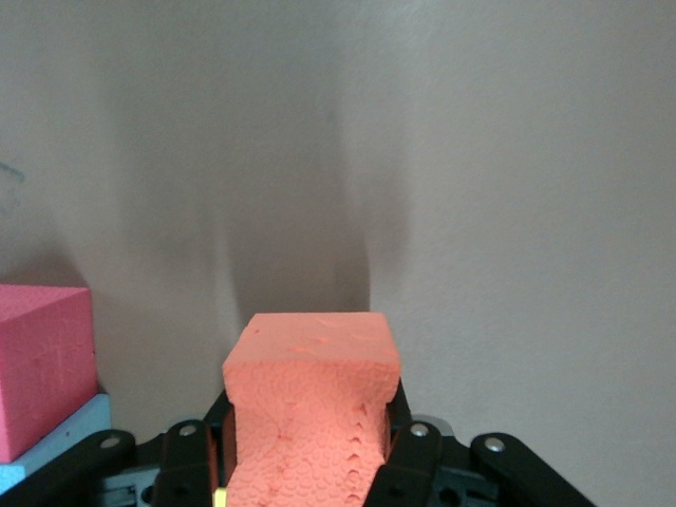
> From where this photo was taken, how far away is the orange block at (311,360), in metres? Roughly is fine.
Close to 0.13 metres.
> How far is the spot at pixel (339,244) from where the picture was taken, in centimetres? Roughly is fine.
21 centimetres.
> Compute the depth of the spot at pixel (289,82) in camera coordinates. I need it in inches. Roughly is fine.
It's roughly 8 inches from the lens.
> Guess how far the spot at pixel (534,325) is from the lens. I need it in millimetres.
It's roughly 212 millimetres from the lens.
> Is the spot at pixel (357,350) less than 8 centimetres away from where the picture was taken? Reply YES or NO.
NO
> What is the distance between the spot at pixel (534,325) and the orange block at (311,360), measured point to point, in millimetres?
About 137 millimetres apart.
